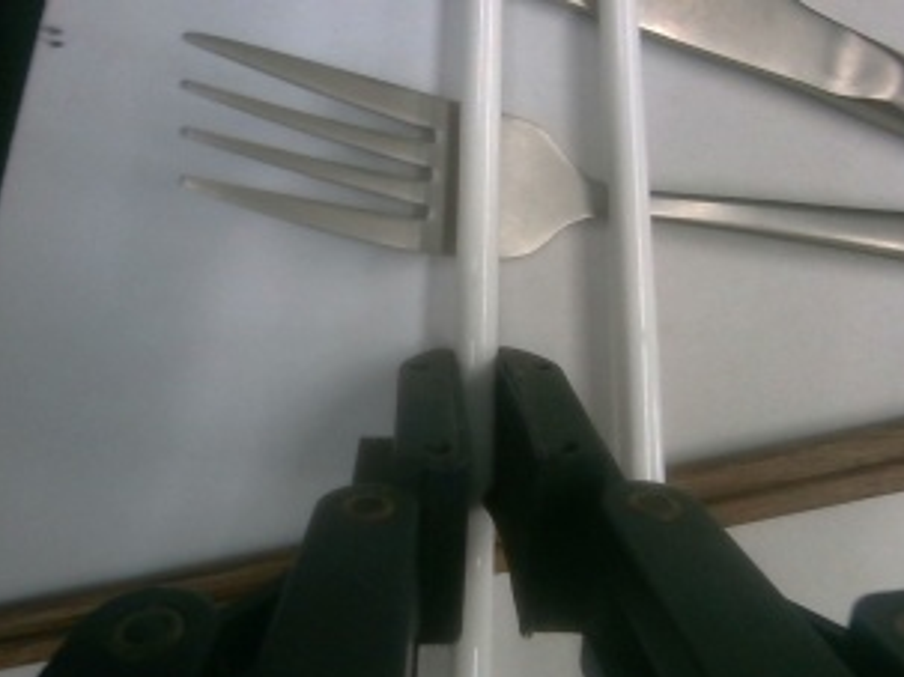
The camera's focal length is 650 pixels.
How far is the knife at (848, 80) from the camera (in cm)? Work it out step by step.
Actual size ≈ 1.2 cm
Opposite edges: (839, 106), (865, 39)
Size in pixels = √((865 − 839)² + (106 − 39)²) = 72 px
Distance = focal length × actual size / size in pixels = 650 × 1.2 / 72 = 10.8 cm
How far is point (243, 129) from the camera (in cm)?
9.8
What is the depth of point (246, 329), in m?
0.10
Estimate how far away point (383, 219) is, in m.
0.10
